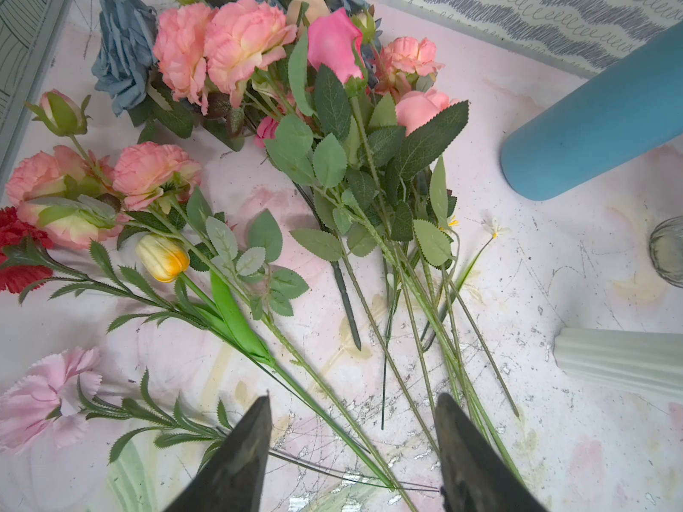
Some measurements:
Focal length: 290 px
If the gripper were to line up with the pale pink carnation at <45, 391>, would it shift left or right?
left
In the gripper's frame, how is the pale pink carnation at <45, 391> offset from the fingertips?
22.4 centimetres to the left, 9.3 centimetres down and 7.9 centimetres forward
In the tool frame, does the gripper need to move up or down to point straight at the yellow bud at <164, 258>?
down
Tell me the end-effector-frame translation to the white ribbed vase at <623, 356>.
27.4 centimetres to the right, 13.5 centimetres down and 15.1 centimetres forward
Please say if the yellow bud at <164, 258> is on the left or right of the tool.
left
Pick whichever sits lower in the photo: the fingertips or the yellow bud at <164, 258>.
the fingertips
